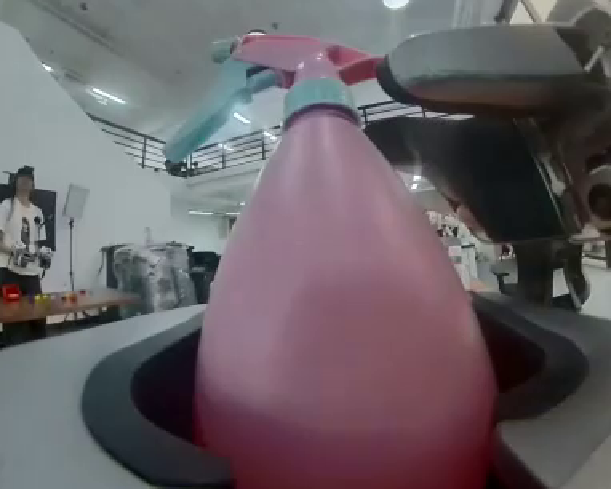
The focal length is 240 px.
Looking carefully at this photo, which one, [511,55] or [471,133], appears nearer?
[511,55]

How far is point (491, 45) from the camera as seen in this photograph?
4.1 centimetres

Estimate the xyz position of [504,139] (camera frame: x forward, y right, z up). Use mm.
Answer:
(68, 77, 37)

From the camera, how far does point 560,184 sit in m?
0.06

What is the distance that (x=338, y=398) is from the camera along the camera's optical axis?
4.3 cm

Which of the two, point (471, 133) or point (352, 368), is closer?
point (352, 368)

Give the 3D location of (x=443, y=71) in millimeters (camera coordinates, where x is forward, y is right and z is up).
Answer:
(51, 40, 50)

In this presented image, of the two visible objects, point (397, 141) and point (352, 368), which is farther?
point (397, 141)

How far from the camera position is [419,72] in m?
0.06

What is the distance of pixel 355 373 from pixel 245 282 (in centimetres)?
2.8

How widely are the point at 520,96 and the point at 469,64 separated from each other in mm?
19

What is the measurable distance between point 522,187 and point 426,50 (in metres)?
0.06

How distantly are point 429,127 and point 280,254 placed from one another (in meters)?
0.09

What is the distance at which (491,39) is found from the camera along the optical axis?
41 millimetres

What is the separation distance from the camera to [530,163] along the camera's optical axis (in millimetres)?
63

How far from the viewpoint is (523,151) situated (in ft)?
0.21

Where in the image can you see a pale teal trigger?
[205,125]

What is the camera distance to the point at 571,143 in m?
0.05
